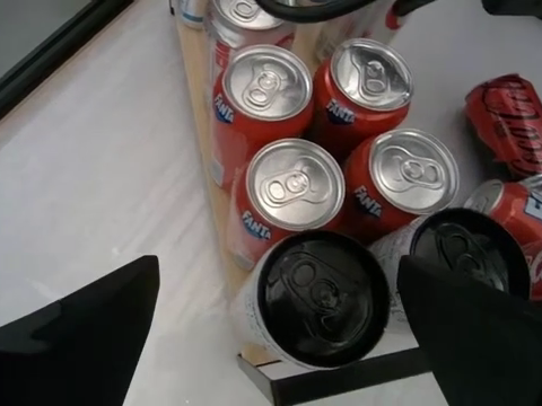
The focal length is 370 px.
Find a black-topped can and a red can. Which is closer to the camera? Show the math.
Black-topped can: at (309, 306), depth ≈ 14.6 cm
Red can: at (523, 150), depth ≈ 35.5 cm
Depths: 14.6 < 35.5
Answer: black-topped can
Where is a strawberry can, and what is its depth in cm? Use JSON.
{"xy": [287, 195], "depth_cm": 19.5}
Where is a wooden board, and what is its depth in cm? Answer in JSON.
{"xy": [191, 37], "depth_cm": 37.1}
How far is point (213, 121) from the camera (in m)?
0.234
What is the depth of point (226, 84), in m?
0.214
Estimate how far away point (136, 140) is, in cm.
37.5
